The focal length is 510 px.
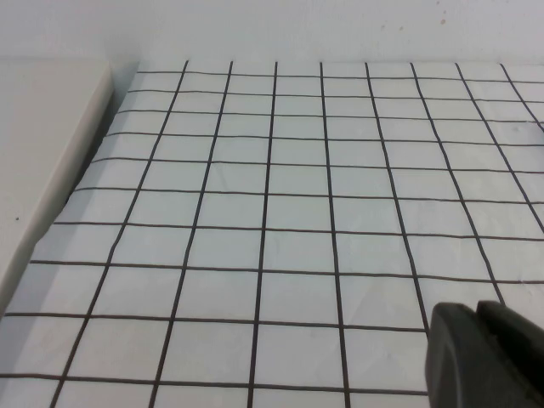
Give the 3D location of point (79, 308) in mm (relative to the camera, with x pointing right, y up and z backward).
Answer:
(-116, -60, -316)

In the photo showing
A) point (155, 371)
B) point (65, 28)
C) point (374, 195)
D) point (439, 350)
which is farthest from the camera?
point (65, 28)

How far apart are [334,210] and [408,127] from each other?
0.456 feet

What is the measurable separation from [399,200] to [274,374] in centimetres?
17.7

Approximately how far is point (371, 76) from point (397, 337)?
325 millimetres

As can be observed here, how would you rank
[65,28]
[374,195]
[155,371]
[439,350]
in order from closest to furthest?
[439,350] → [155,371] → [374,195] → [65,28]

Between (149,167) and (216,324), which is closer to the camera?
(216,324)

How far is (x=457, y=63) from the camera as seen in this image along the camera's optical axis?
22.17 inches

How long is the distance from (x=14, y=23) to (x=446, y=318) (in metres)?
0.573

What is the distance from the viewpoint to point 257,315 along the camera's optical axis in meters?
0.312

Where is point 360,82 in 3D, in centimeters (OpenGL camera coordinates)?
(9.6, 13.4, -53.5)

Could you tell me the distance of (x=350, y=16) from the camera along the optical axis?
53.3 centimetres

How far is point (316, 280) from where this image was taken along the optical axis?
0.333 meters

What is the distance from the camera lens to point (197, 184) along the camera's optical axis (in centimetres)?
40.6

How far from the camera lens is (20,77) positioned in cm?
53.1

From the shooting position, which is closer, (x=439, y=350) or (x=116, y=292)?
(x=439, y=350)

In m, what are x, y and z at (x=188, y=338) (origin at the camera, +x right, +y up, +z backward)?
(-0.047, -0.075, -0.300)

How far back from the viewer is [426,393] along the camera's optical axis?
0.275m

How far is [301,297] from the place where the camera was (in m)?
0.323

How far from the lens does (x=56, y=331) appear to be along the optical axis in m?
0.304

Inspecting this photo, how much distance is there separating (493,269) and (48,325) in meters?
0.283

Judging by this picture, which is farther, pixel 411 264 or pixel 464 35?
pixel 464 35

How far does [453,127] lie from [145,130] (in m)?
0.279
